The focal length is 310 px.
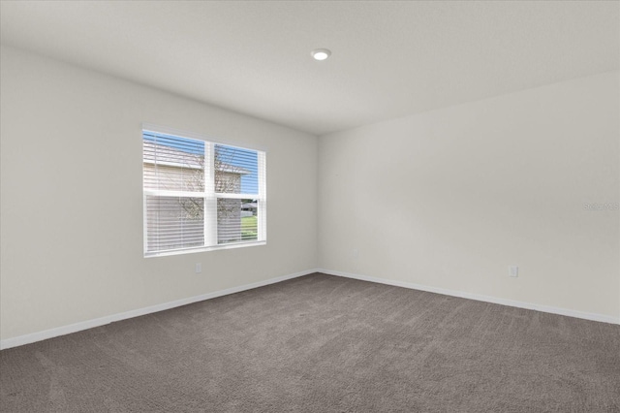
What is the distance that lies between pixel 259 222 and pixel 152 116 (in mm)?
2073

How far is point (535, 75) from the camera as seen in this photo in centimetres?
322

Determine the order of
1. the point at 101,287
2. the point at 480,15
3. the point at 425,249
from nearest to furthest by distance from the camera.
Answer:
the point at 480,15 → the point at 101,287 → the point at 425,249

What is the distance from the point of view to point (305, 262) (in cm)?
554

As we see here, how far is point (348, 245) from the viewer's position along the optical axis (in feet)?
17.5

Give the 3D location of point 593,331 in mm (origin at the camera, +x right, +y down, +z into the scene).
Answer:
(2708, 1190, 2959)

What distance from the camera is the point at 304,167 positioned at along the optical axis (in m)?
5.51

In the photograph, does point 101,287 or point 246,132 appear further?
point 246,132

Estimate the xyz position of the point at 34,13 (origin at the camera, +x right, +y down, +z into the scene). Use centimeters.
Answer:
(-197, -138, 221)

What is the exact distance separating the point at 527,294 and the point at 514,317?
0.50 m

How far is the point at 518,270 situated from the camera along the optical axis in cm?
371

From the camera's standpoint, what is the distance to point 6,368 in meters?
2.27

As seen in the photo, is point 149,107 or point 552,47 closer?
point 552,47

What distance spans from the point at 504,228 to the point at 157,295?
166 inches

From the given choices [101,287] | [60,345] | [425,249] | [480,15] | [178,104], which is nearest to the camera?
[480,15]

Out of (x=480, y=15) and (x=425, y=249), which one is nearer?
(x=480, y=15)

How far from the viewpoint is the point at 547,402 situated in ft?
6.17

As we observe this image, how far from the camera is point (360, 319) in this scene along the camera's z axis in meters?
3.31

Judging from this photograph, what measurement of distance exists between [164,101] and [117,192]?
3.90ft

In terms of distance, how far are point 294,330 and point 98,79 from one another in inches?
125

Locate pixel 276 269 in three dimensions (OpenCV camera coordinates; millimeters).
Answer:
(-539, 1007, 4992)

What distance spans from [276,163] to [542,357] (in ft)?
13.0

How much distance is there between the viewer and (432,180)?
174 inches
